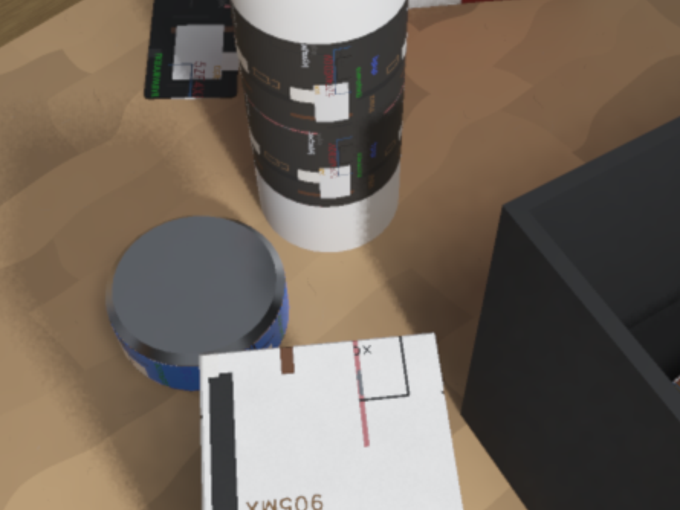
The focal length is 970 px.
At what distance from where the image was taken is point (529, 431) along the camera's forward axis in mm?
392

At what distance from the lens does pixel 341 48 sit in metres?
0.397

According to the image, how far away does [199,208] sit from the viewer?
536 millimetres

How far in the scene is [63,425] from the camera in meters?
0.467

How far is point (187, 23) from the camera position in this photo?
2.010ft

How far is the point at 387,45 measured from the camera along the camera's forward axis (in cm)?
41.1

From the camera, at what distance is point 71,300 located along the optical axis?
0.506 m

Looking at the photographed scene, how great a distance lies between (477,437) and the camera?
456mm

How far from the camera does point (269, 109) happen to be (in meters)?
0.437
